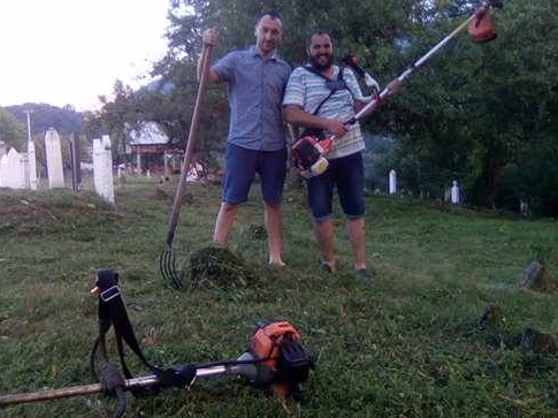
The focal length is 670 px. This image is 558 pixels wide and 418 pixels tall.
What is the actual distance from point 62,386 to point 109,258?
318 centimetres

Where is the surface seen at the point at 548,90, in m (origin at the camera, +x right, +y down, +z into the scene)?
(6.44, -2.83, 15.96)

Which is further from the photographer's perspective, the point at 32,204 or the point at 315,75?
the point at 32,204

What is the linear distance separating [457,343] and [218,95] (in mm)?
13161

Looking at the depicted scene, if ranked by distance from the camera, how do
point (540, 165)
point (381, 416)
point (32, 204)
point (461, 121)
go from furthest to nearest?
point (540, 165), point (461, 121), point (32, 204), point (381, 416)

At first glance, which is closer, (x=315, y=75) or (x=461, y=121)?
(x=315, y=75)

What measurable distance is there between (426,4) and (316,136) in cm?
894

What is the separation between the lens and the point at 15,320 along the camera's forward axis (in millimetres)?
4008

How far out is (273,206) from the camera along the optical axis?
198 inches

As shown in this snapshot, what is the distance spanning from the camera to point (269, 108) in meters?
4.96

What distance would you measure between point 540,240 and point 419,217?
347cm

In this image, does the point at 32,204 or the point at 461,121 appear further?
the point at 461,121

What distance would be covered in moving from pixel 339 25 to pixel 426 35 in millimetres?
1784

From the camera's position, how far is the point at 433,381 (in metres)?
3.03

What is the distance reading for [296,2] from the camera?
11782 mm

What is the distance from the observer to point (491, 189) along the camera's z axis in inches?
891

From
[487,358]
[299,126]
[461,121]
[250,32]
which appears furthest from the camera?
[461,121]

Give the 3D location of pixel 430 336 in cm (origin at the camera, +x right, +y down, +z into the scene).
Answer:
(82, 68, 366)

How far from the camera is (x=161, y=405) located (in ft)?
8.99

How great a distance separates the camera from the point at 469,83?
49.1ft

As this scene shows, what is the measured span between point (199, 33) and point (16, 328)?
51.8 feet

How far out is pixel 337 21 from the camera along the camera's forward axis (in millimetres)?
11748

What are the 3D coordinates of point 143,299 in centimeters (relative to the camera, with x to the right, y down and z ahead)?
(-85, 57, 425)
